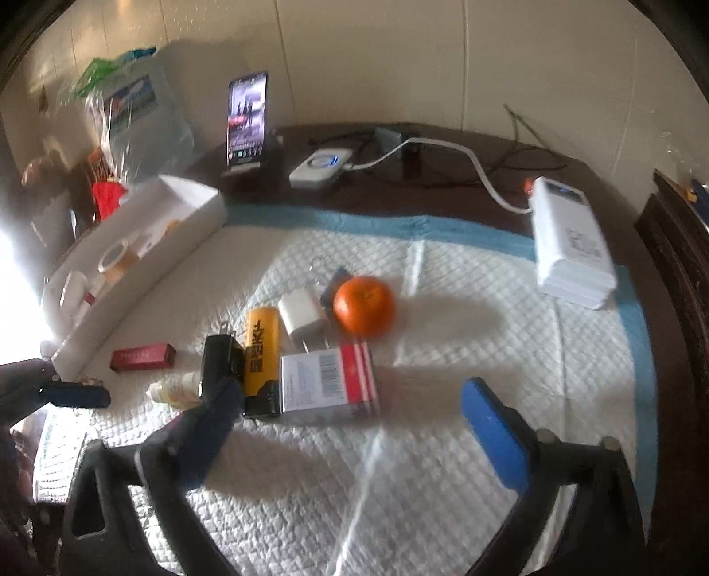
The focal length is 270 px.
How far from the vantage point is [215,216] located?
0.892ft

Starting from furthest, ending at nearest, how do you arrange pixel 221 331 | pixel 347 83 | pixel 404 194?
pixel 347 83, pixel 404 194, pixel 221 331

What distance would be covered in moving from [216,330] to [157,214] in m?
0.303

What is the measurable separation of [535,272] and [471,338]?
9.8 centimetres

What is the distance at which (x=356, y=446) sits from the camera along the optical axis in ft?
0.451

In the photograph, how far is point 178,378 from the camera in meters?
0.151

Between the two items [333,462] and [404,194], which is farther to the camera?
[404,194]

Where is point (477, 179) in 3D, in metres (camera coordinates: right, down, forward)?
(0.165, -0.158, 0.308)

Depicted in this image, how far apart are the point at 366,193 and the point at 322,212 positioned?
0.196 feet

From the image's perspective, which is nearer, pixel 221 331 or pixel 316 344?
pixel 316 344

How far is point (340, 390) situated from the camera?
0.421ft

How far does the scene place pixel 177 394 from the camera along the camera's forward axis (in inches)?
5.76

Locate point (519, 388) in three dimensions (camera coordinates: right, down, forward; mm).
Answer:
(106, 57, 144)

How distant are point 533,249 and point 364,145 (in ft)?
1.018

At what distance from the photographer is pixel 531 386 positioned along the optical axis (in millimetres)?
143

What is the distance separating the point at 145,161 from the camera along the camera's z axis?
0.509m

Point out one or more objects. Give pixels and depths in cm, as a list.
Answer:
- boxed clutter (328, 383): 13.1 cm

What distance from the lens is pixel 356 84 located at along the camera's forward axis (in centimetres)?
45.7
